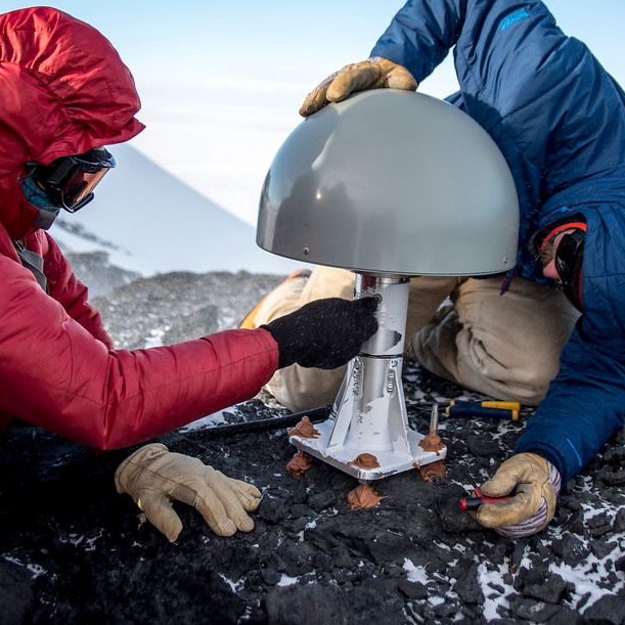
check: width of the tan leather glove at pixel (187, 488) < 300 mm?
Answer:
Yes
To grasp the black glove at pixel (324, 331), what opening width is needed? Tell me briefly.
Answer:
Just about 101 mm.
